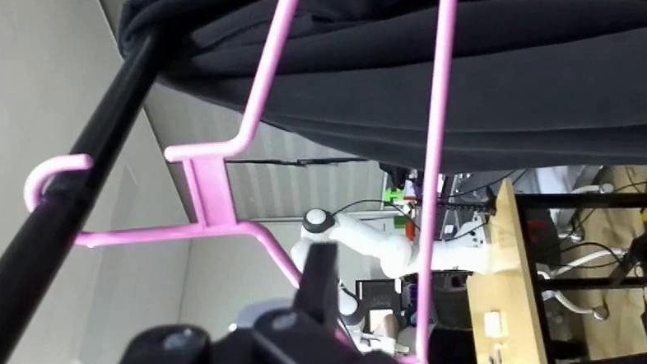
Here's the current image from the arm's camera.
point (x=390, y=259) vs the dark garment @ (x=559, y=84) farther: point (x=390, y=259)
